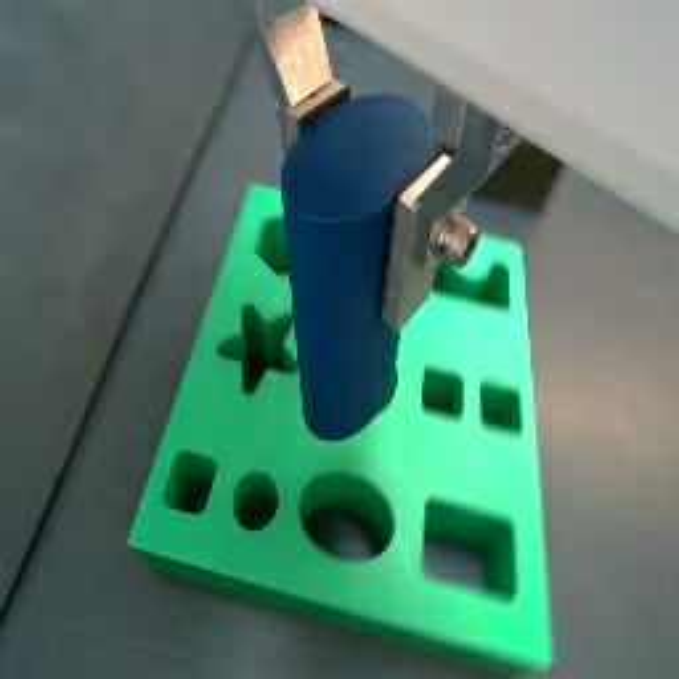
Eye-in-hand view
What's the depth of the point at (486, 157) in this frame in centimeters? No need to be exact. Answer in a sentence.
Answer: The point at (486, 157) has a depth from the camera of 10 centimetres.
Tell me the distance from the camera to the point at (616, 616). I need it in centimeters. No need to be exact. Answer in a sentence.
Answer: The point at (616, 616) has a depth from the camera of 27 centimetres.
Find the difference in distance from the camera, the point at (46, 141) versus the point at (441, 27). I need it in centimeters. No need to be exact. Answer in a sentence.
Answer: Taking the point at (441, 27) as the reference, the point at (46, 141) is farther away by 24 centimetres.
From this vantage point, how far off is the point at (295, 234) in centimeters? No need to be exact. Answer in a sentence.
Answer: In camera coordinates, the point at (295, 234) has a depth of 12 centimetres.
Is the gap between the camera and the point at (141, 592) smaller than 10 centimetres? Yes or no?
Answer: no
Tell me how far into the scene the point at (282, 441) sits, measured from the camera. I need it in centimeters. No need to be exact. Answer in a sentence.
Answer: The z-distance from the camera to the point at (282, 441) is 26 centimetres.
